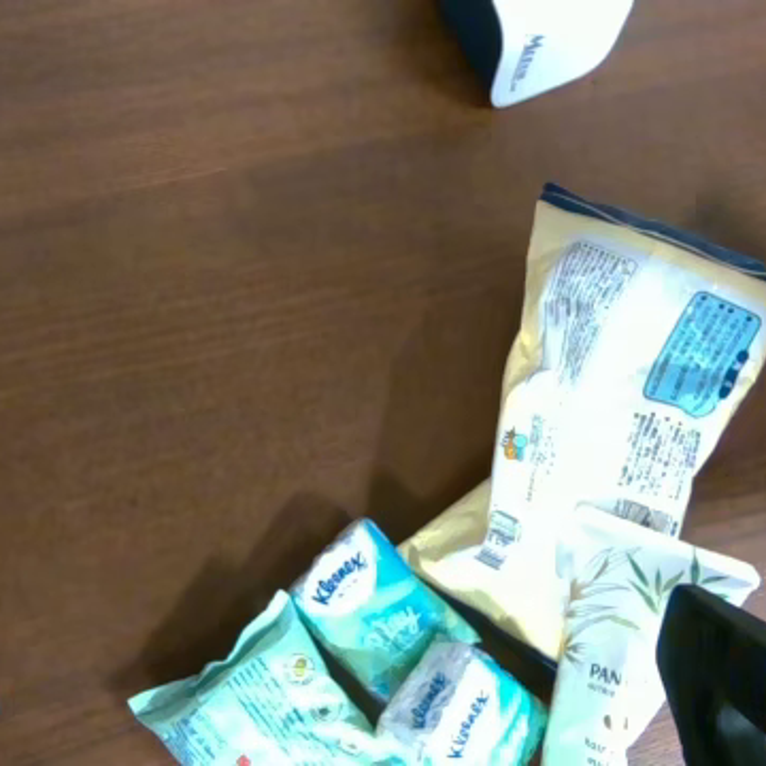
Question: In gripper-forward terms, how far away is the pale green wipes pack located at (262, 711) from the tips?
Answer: approx. 12.7 cm

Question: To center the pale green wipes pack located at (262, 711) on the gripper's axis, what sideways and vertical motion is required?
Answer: left 2.5 cm, then down 17.7 cm

